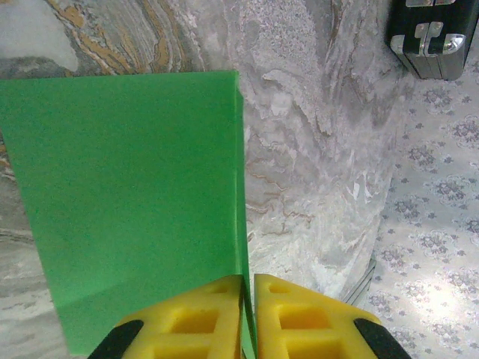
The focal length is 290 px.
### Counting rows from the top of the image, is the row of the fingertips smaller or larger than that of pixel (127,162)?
Larger.

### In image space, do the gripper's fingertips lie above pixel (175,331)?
Yes.

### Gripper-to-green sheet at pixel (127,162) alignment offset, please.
Left by 4.2 centimeters / up by 3.3 centimeters.

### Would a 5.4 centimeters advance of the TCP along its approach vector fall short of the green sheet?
No.

